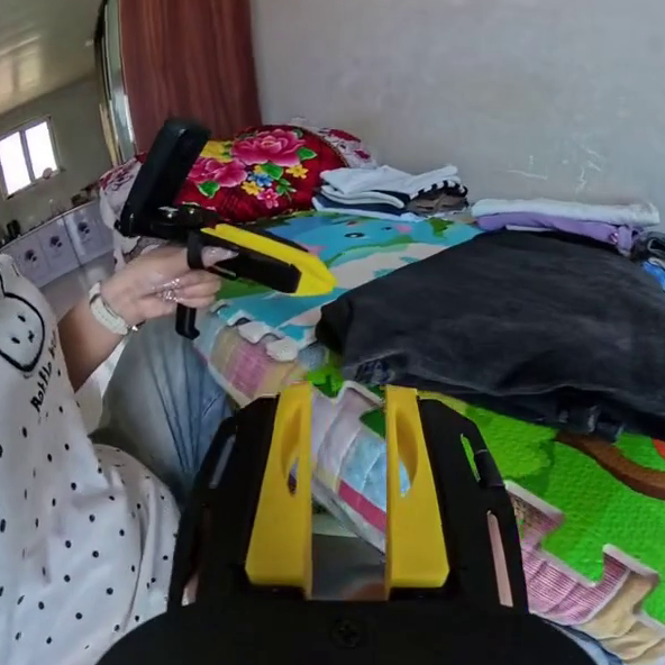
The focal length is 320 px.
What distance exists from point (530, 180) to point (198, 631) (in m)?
1.139

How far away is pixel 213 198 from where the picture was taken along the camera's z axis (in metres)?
0.830

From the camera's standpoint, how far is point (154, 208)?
0.840ft

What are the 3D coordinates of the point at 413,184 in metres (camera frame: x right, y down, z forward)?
(0.208, -0.396, 0.787)

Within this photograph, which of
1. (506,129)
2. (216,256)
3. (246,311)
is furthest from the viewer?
(506,129)

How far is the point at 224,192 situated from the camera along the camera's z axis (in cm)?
85.1

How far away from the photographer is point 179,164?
0.241 metres

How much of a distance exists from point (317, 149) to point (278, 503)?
1.213 metres

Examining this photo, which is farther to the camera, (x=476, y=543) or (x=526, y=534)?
(x=526, y=534)

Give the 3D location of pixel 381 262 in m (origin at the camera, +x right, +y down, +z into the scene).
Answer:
(0.082, -0.122, 0.539)

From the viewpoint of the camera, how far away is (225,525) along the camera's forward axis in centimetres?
6.2

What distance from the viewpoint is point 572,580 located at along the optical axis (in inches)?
4.49

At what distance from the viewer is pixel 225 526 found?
62mm

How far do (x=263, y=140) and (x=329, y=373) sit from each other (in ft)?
3.683

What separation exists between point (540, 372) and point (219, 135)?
174.0cm

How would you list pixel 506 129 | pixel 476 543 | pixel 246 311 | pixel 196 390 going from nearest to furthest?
pixel 476 543
pixel 246 311
pixel 196 390
pixel 506 129

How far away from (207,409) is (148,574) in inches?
14.45

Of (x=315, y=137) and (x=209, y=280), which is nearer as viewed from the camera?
(x=209, y=280)

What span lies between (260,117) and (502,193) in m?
1.329

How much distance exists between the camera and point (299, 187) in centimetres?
98.0

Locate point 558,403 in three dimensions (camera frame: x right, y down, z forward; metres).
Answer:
(0.158, 0.044, 0.183)

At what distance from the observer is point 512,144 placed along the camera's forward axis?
0.810 m

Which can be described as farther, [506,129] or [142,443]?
[506,129]
